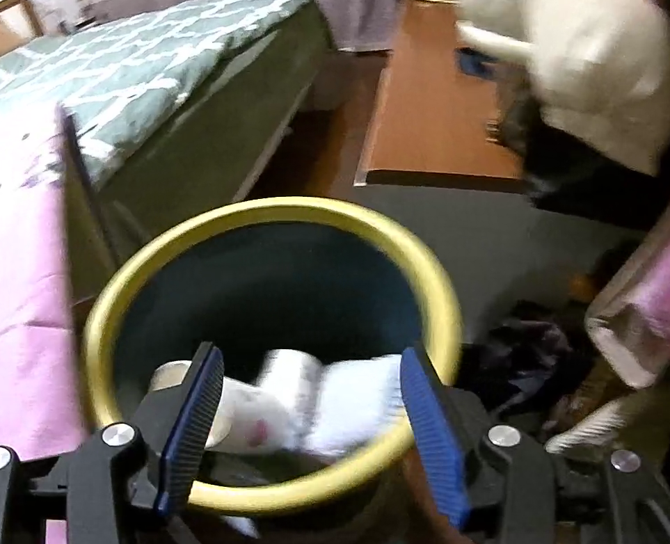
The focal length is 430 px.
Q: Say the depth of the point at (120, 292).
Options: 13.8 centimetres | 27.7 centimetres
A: 27.7 centimetres
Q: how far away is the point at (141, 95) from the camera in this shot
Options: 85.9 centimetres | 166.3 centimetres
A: 85.9 centimetres
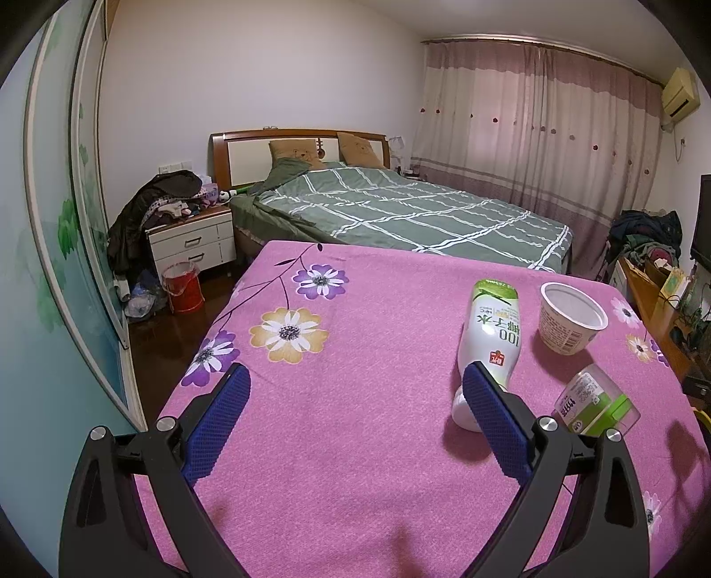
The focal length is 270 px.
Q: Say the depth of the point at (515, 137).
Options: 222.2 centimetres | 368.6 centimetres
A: 222.2 centimetres
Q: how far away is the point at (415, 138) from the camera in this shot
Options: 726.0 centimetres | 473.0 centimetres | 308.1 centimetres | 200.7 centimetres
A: 308.1 centimetres
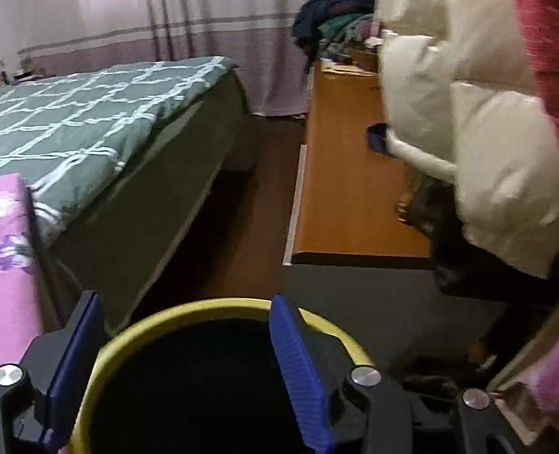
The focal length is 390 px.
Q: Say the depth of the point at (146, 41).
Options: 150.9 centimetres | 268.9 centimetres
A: 268.9 centimetres
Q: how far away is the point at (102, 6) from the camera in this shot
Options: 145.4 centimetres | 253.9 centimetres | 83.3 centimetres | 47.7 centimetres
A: 253.9 centimetres
